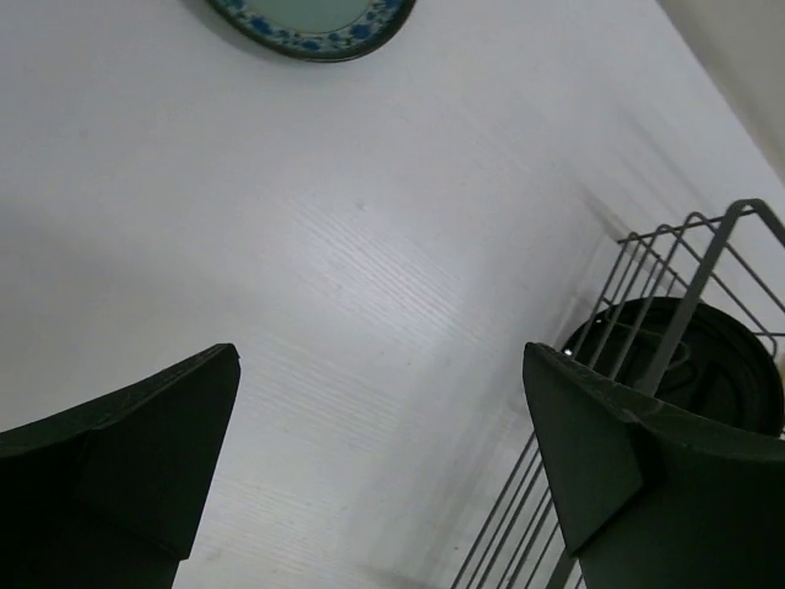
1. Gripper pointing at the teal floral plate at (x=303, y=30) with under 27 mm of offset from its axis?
No
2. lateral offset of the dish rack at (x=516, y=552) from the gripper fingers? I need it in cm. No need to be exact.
Right by 11 cm
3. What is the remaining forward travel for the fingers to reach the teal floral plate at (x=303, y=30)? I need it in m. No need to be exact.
Approx. 0.22 m
